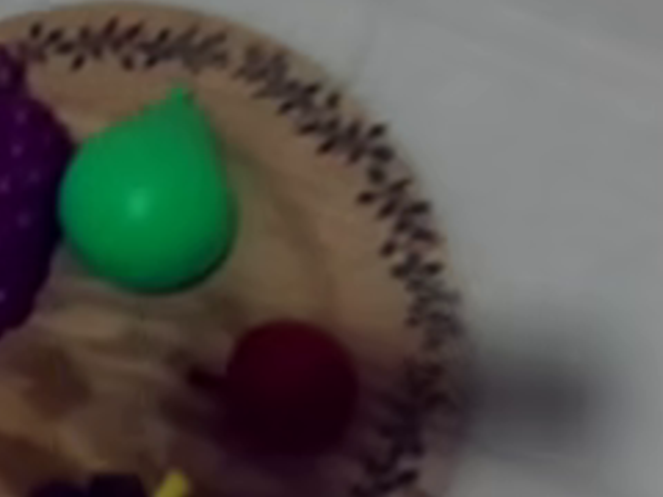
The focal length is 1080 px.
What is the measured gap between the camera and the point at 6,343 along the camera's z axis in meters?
0.424

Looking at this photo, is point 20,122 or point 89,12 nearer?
point 20,122

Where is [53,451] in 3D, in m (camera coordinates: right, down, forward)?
(-0.109, 0.081, 0.410)

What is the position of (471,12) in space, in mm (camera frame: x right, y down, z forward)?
(62, -102, 459)

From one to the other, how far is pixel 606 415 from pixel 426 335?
7.8 cm

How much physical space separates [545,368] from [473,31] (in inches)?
5.78

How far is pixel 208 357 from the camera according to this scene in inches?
16.41

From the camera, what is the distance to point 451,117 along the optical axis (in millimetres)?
445

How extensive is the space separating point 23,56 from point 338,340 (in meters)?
0.190

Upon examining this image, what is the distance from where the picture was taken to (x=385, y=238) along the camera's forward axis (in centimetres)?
42.0

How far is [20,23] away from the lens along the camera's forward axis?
1.519 ft

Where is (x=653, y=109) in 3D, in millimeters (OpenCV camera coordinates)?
(138, -59, 441)

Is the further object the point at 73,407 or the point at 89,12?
the point at 89,12

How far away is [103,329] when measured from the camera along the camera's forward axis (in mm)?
423

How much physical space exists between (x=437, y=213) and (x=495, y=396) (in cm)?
7.7

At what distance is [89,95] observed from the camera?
45.2 centimetres

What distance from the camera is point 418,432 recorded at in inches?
15.58

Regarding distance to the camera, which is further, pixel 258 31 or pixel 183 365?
pixel 258 31

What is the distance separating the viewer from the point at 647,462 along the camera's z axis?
39.9 centimetres

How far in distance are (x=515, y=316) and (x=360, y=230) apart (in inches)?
2.75

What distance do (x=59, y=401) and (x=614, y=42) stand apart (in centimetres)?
27.9
